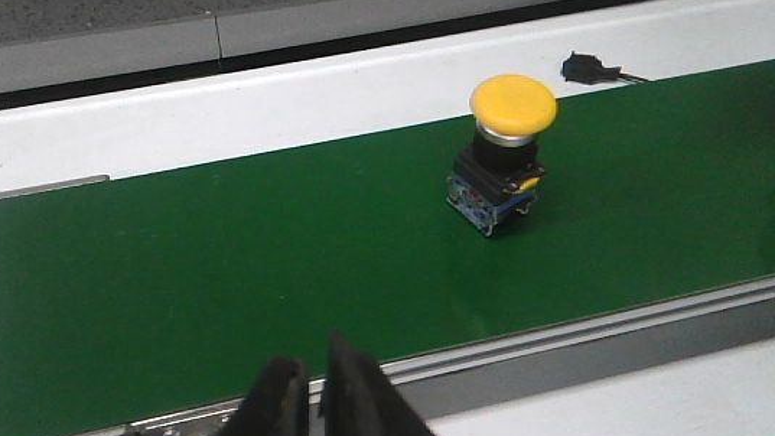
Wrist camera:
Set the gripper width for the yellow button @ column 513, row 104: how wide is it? Just about 3.6 centimeters.
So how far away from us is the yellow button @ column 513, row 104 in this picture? It's roughly 31.3 centimeters from the lens.
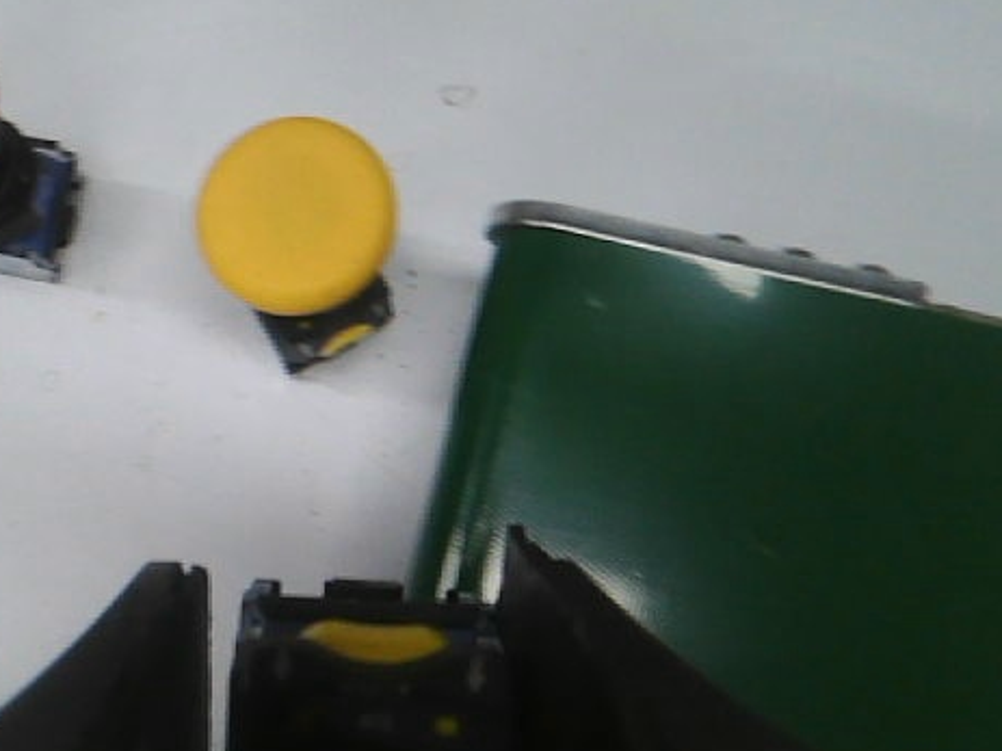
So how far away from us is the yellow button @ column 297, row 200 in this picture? It's roughly 19.9 centimeters from the lens.
